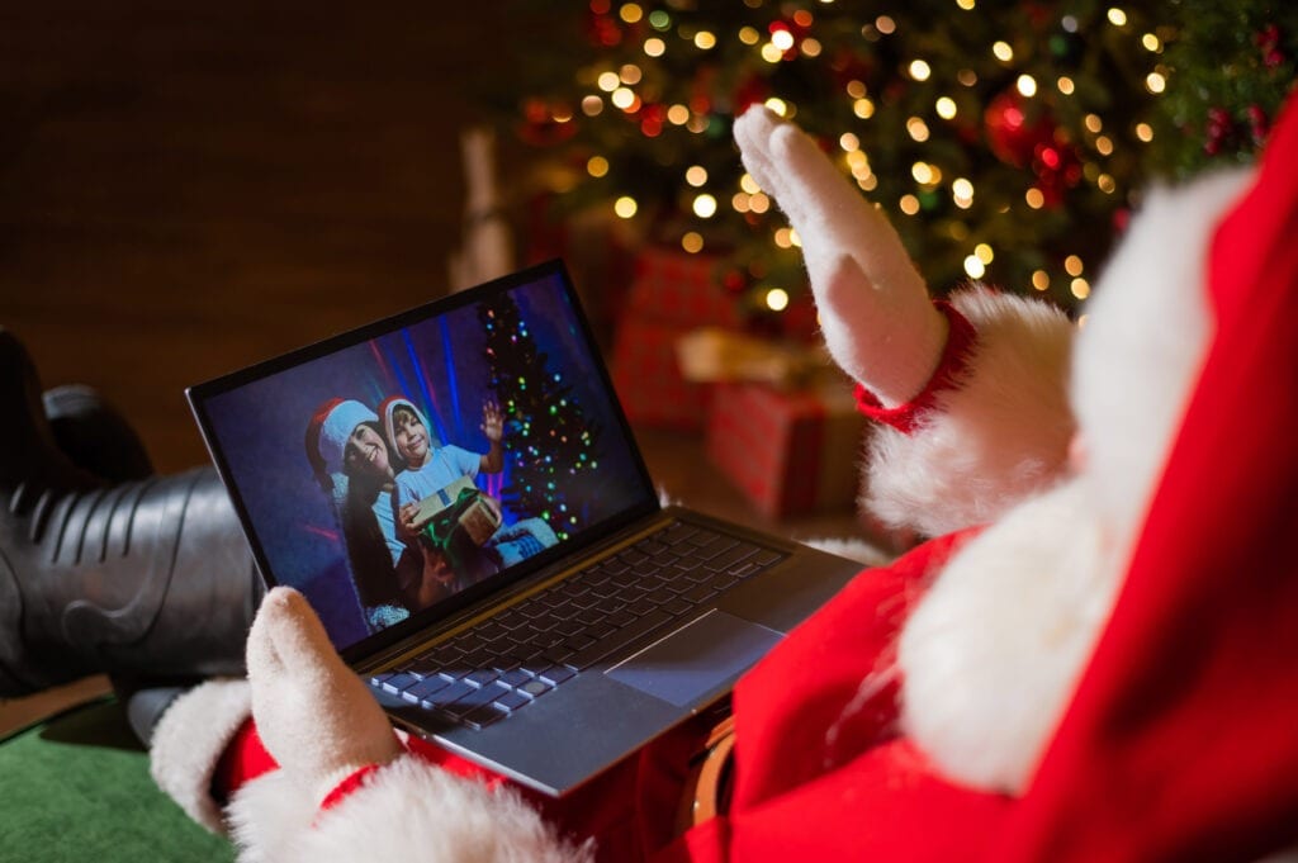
<question>Do you think the santa's white glove located at (849, 264) or the wrapped present located at (658, 332) is closer to the camera? Format: JSON</question>
<answer>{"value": "santa's white glove"}</answer>
<question>Depth check: which is nearer the camera, the red gift box located at (789, 445) or the laptop keyboard located at (577, 624)? Format: JSON</question>
<answer>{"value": "laptop keyboard"}</answer>
